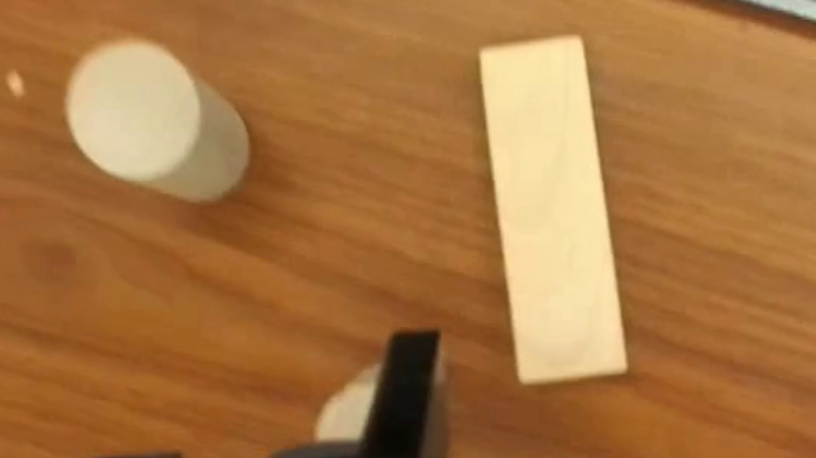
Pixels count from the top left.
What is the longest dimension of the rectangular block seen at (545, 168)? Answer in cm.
9.6

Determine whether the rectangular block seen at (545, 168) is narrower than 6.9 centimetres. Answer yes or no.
Yes.

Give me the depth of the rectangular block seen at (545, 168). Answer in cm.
31.7

